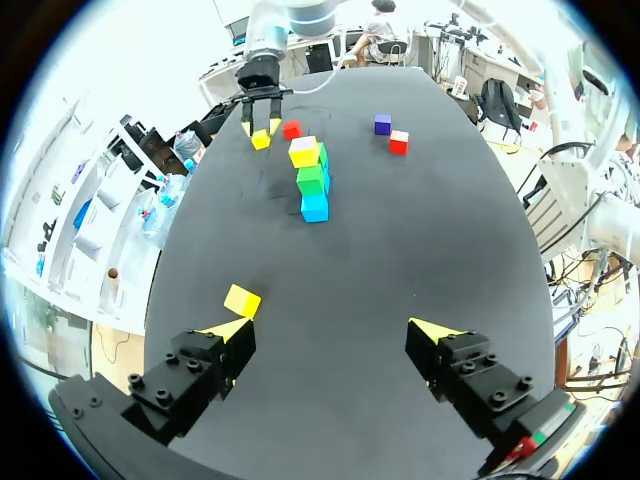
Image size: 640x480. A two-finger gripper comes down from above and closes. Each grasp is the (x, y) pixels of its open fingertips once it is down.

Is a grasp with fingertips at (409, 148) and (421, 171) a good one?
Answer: No

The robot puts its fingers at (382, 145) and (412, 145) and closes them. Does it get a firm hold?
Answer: Yes

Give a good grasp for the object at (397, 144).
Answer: [[384, 144], [412, 149]]

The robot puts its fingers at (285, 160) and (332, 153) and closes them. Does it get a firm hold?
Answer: Yes

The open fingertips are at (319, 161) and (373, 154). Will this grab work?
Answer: No

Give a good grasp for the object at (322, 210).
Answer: [[288, 167], [329, 162]]

